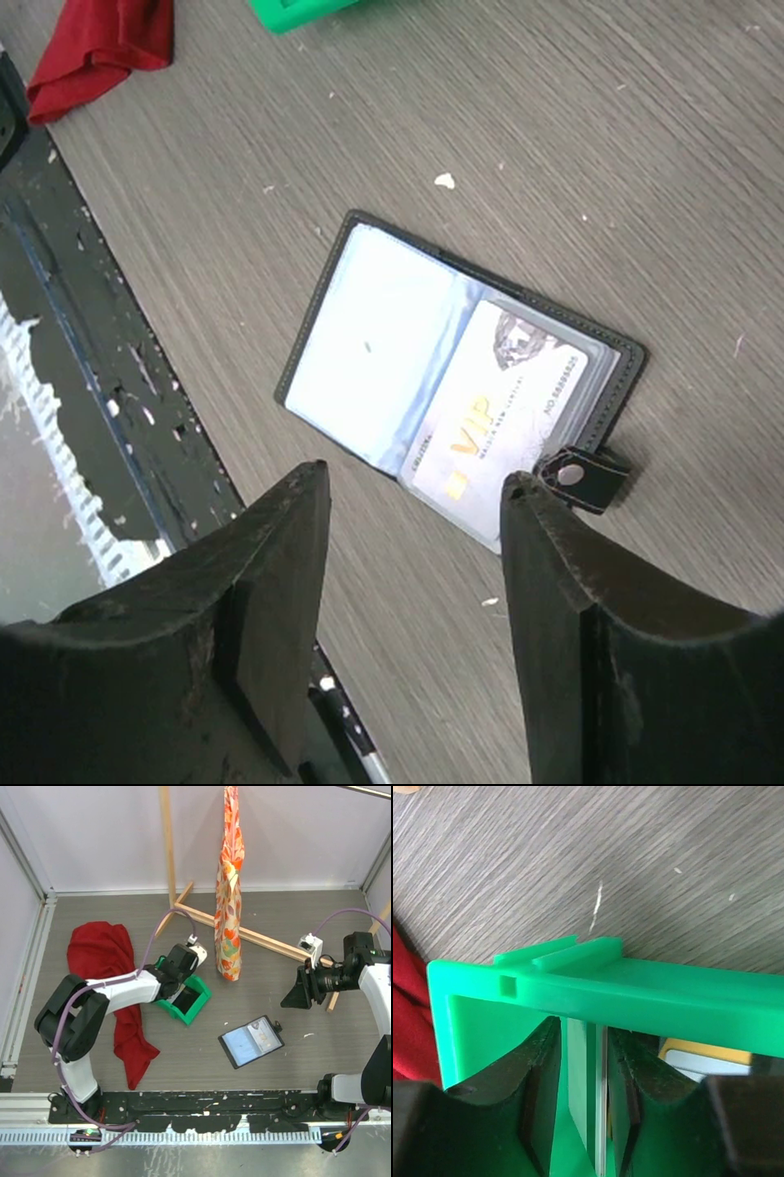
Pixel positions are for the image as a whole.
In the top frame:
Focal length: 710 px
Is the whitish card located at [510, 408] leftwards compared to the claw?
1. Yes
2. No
2
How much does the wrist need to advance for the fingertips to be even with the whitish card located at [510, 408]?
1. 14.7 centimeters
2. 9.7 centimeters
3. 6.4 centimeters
2
